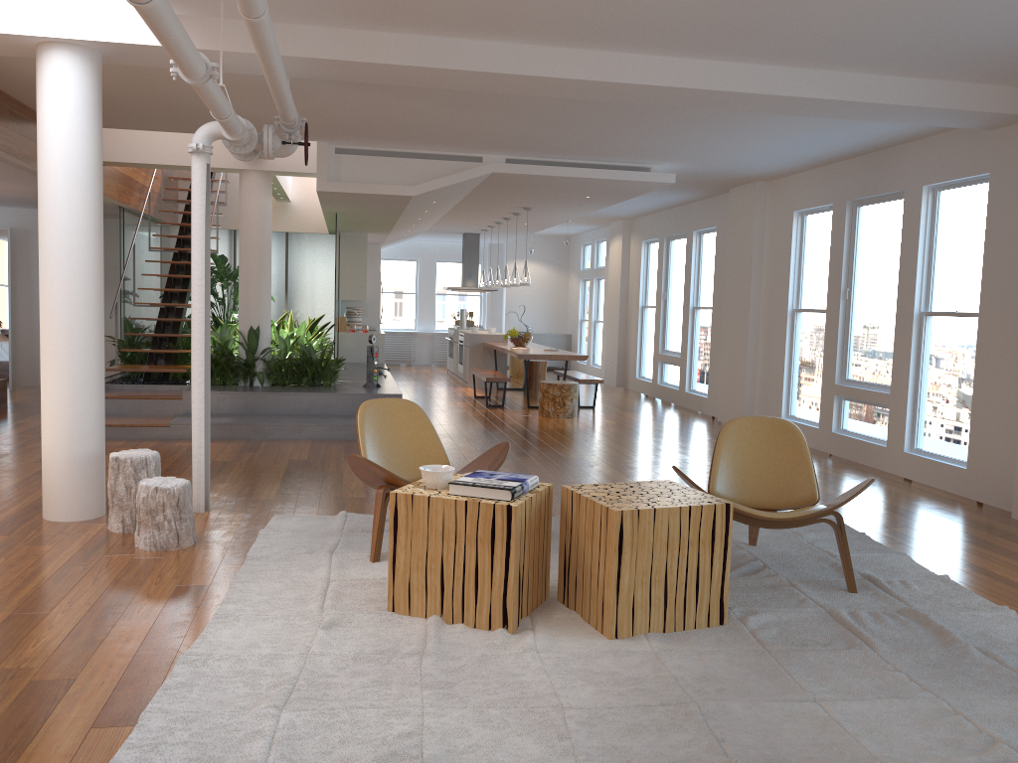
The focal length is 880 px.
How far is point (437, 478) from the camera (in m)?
3.683
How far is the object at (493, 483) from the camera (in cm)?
368.6
